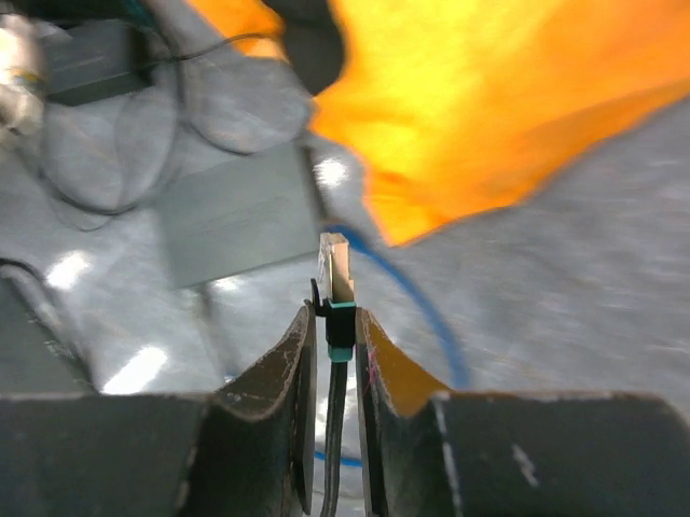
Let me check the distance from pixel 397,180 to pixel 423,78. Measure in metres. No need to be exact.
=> around 0.07 m
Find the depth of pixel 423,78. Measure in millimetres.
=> around 234 mm
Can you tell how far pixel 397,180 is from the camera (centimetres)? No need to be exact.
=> around 28 cm
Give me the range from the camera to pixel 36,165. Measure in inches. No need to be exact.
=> around 18 in
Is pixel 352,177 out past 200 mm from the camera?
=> yep
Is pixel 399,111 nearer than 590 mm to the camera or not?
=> yep
